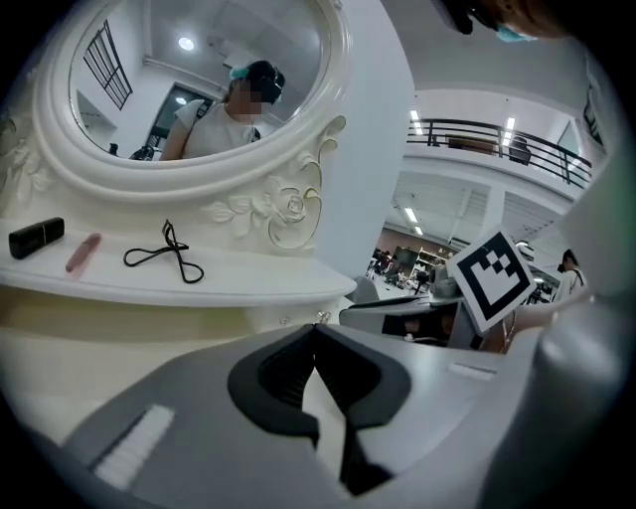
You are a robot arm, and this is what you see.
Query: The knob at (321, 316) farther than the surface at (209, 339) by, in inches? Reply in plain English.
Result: Just about 3.5 inches.
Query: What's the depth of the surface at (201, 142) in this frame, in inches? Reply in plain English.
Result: Roughly 6.1 inches.
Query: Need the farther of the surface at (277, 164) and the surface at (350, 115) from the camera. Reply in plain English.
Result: The surface at (350, 115), it's more distant.
